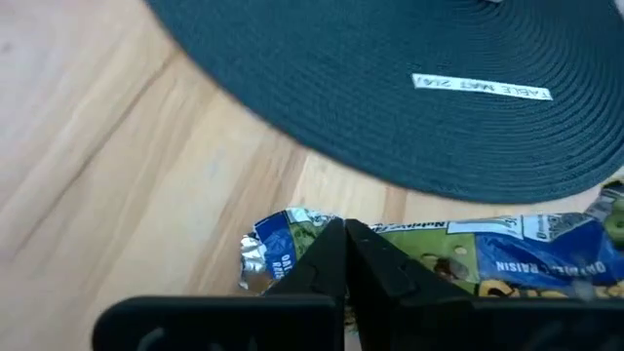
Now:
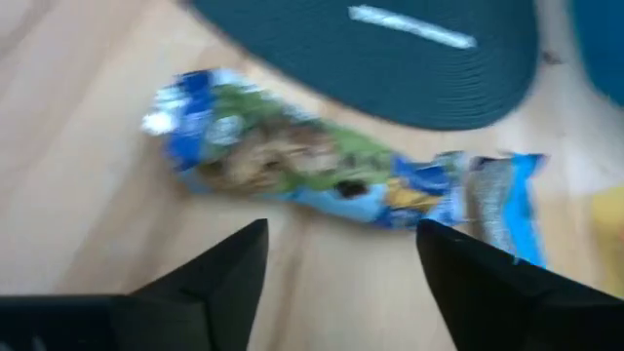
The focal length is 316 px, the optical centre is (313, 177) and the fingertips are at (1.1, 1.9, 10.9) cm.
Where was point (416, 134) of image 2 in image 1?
[500, 211]
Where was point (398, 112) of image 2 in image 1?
[472, 190]
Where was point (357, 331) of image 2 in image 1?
out of view
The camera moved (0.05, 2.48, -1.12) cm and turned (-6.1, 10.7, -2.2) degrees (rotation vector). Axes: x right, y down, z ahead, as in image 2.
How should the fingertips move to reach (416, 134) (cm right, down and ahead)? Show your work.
In image 1: (500, 211)
Lens distortion: small
Without the rotation = (500, 211) rotated by (6.1, -10.7, 2.2) degrees = (426, 181)
Shift in y = 181 - 134 = 47 px
Pixels from centre = 181 - 177 = 4 px
Depth = (focal length × move down - pixels from centre × move ahead) / shift = (316 × 2.48 - 4 × (-1.12)) / 47 = (783.68 - (-4.48)) / 47 = 788.16 / 47 = 16.8 cm
Right of the camera = (x - centre x) × depth / focal length = (416 - 313) × 16.8 / 316 = 5.5 cm
Down from the camera = (y - centre y) × depth / focal length = (134 - 177) × 16.8 / 316 = -2.3 cm
From the fingertips = (right, down, depth) - fingertips = (5.5, -2.3, 16.8) - (1.1, 1.9, 10.9) = (4.4, -4.2, 5.9) cm
Between the fingers? no
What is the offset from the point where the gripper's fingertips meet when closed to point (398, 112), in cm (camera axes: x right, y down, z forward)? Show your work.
In image 1: (472, 190)
Lens distortion: small
Without the rotation = (472, 190) rotated by (6.1, -10.7, 2.2) degrees = (404, 161)
Shift in y = 161 - 112 = 49 px
Pixels from centre = 161 - 177 = -16 px
Depth = (focal length × move down - pixels from centre × move ahead) / shift = (316 × 2.48 - (-16) × (-1.12)) / 49 = (783.68 - 17.92) / 49 = 765.76 / 49 = 15.6 cm
Right of the camera = (x - centre x) × depth / focal length = (398 - 313) × 15.6 / 316 = 4.2 cm
Down from the camera = (y - centre y) × depth / focal length = (112 - 177) × 15.6 / 316 = -3.2 cm
From the fingertips = (right, down, depth) - fingertips = (4.2, -3.2, 15.6) - (1.1, 1.9, 10.9) = (3.1, -5.1, 4.7) cm
Between the fingers? no
